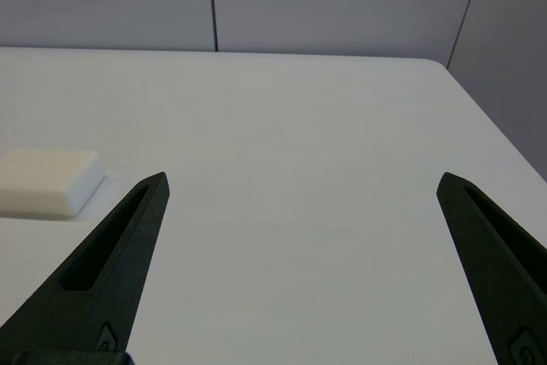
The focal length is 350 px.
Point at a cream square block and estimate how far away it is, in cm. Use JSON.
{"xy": [35, 181], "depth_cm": 31.3}
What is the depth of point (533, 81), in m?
0.606
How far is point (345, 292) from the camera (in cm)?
26.8
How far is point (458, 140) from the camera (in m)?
0.406
